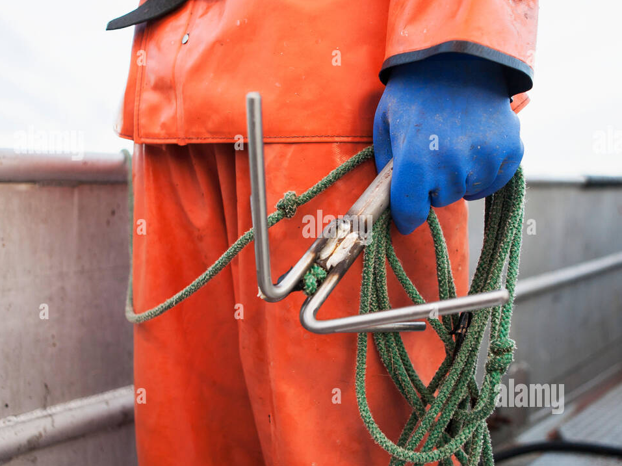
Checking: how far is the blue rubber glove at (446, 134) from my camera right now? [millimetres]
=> 711 mm or so.
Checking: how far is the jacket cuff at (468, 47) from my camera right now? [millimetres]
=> 689 mm or so.
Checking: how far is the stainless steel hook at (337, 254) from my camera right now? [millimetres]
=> 719 mm or so.
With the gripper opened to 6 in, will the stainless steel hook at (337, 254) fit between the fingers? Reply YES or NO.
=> NO.
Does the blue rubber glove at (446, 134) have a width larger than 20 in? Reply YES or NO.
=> NO.
